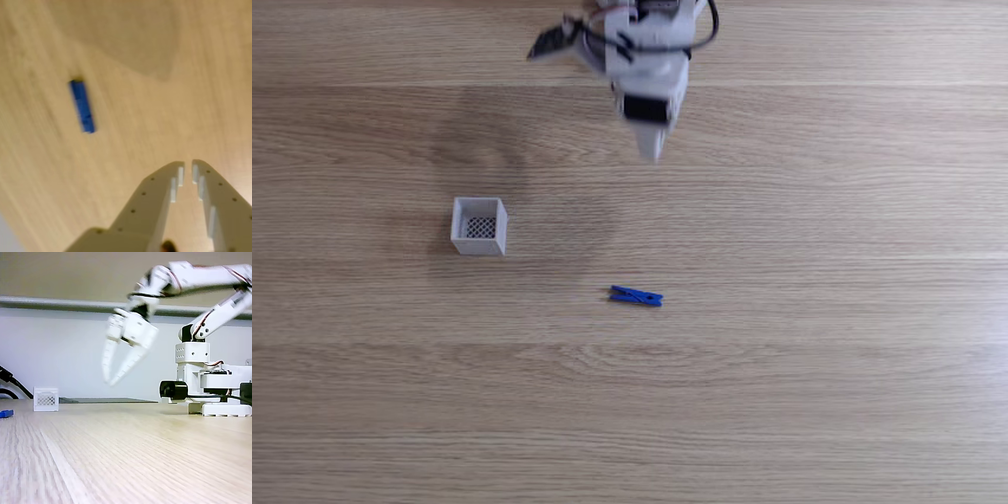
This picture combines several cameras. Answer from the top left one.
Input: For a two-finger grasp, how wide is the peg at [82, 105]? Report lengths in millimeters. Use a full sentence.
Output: The breadth of the peg at [82, 105] is about 12 millimetres.
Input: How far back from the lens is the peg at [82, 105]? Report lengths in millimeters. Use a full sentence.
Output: The peg at [82, 105] has a depth from the camera of 198 millimetres.
